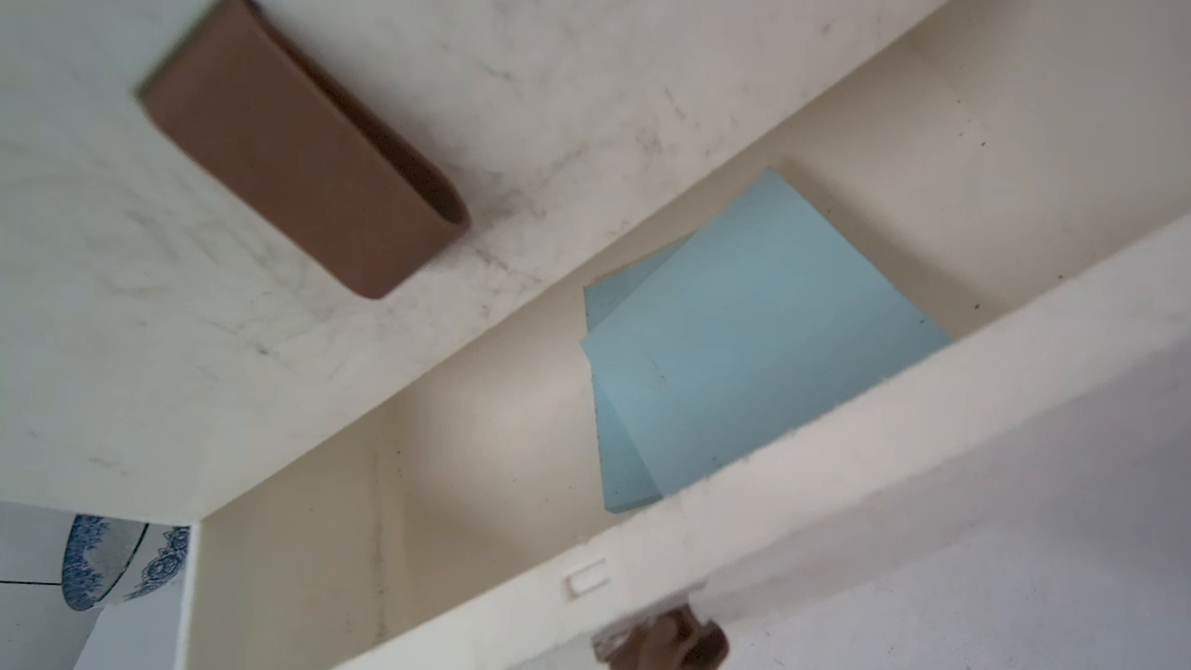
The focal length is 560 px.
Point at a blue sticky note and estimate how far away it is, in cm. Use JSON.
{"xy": [763, 328], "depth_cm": 14.4}
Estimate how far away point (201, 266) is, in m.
0.095
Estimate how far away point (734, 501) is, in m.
0.081
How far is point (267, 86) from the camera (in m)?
0.072
